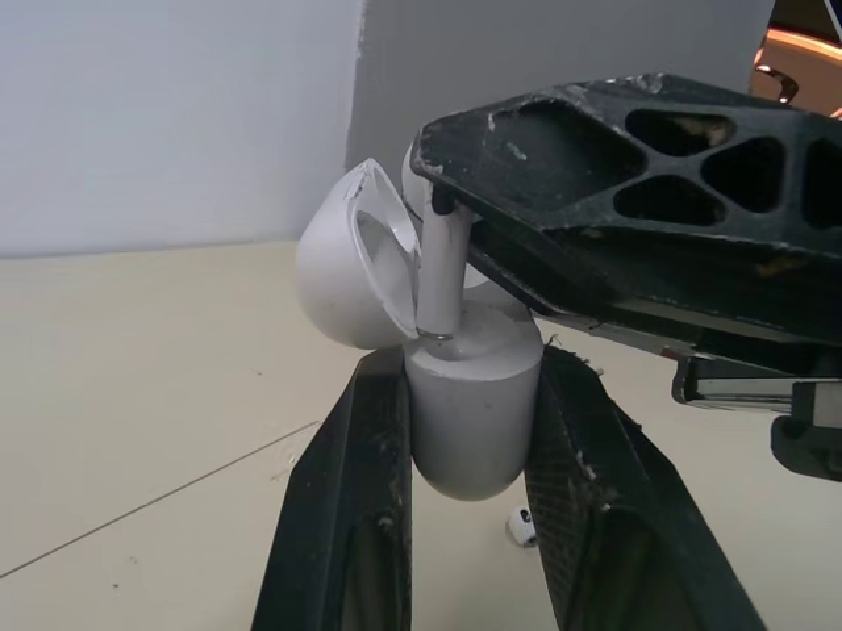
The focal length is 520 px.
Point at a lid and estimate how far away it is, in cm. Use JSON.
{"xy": [346, 259], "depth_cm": 7.1}
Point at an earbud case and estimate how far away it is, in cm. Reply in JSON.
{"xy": [471, 417], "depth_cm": 7.3}
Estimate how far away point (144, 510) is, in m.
0.214
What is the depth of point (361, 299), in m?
0.072
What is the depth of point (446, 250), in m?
0.068
